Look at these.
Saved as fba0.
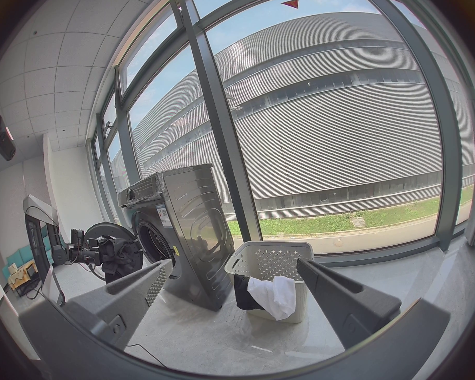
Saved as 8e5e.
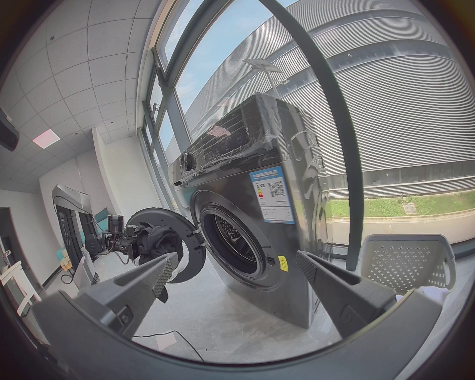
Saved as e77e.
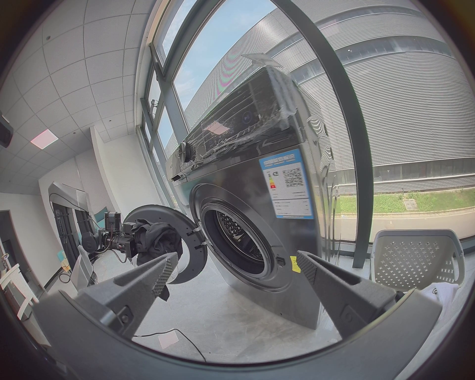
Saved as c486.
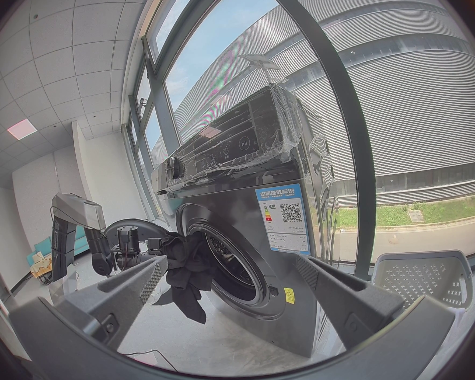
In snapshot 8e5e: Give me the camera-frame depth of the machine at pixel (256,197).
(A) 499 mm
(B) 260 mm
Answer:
B
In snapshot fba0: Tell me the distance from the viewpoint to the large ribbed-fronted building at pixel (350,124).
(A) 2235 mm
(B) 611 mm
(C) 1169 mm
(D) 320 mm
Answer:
B
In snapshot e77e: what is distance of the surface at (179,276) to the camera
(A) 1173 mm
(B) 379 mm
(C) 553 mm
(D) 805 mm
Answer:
C
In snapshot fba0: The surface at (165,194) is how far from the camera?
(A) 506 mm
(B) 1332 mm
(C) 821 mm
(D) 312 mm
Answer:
A
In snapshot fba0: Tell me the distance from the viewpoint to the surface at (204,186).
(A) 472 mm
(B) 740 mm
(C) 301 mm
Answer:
B
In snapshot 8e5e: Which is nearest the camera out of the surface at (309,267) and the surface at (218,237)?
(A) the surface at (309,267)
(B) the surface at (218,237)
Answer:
A
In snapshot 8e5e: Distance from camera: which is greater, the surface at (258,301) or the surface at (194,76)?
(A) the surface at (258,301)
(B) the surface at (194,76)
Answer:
B
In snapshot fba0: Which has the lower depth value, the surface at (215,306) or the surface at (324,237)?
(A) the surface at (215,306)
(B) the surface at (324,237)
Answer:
A
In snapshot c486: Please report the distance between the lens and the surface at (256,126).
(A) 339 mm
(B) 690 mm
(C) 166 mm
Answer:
C
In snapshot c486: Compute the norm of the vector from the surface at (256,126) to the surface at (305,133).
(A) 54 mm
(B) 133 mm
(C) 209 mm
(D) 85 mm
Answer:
D
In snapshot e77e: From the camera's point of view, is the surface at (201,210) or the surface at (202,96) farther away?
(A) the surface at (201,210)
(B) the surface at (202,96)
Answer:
B
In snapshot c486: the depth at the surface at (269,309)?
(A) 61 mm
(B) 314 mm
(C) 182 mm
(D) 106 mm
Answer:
B
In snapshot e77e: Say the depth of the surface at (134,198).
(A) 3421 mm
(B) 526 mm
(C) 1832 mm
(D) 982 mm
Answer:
A
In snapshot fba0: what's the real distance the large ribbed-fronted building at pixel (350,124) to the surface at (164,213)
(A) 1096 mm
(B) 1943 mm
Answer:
A
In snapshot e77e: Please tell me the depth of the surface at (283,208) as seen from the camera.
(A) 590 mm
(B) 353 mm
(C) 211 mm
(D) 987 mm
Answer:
C
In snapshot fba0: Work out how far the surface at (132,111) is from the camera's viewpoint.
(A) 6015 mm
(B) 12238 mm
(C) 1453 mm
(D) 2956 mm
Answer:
C
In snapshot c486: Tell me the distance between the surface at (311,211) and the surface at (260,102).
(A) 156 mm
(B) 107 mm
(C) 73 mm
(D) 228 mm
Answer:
A
